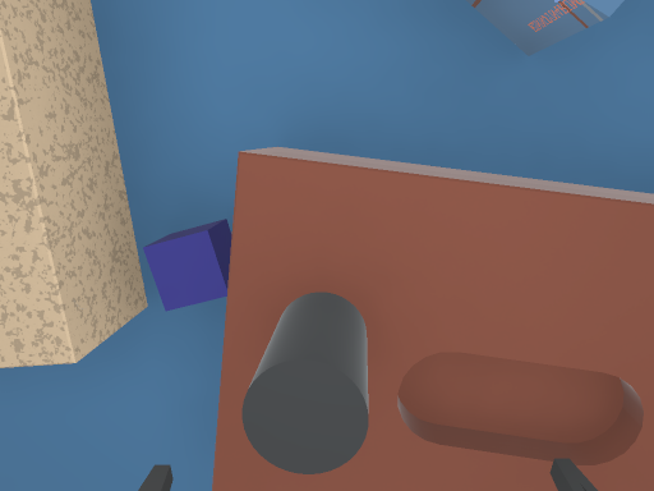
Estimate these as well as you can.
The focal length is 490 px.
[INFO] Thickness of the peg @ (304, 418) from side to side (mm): 21
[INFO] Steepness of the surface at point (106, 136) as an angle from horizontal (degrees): 90
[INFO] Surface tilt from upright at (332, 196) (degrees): 90
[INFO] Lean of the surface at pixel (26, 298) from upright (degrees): 90
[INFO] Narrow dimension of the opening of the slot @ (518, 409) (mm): 24
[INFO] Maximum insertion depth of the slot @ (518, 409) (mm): 9
